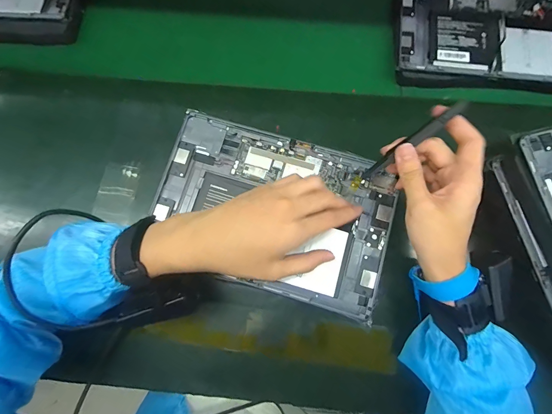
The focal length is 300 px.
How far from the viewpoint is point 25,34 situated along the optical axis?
46.6 cm

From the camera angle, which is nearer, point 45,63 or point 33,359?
point 33,359

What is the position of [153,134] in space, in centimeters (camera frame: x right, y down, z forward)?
(-17.9, -10.8, 44.9)

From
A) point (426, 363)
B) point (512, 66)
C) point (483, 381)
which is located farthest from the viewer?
point (512, 66)

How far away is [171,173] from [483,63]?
43.5cm

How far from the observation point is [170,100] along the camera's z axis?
44.7 cm

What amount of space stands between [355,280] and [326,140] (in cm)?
18.5

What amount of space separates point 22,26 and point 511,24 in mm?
719

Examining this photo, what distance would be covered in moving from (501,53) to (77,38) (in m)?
0.621

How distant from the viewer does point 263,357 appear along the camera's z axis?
0.363 meters

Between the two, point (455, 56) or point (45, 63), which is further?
point (45, 63)

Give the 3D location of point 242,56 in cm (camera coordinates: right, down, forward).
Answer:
(-4.7, -21.7, 42.8)

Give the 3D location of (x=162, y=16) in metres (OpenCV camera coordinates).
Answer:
(-0.172, -0.291, 0.455)

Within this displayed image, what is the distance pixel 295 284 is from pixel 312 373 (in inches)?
4.62

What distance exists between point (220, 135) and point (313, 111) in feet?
0.466

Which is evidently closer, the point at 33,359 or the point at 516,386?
the point at 516,386

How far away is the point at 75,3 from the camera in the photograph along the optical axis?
0.456 meters

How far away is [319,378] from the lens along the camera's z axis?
352 millimetres

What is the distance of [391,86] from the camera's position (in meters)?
0.417

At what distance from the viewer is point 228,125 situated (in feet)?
1.151

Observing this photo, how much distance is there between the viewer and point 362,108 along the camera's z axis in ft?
1.332

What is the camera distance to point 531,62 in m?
0.386

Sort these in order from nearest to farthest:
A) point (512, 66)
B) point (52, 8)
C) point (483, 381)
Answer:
point (483, 381) < point (512, 66) < point (52, 8)
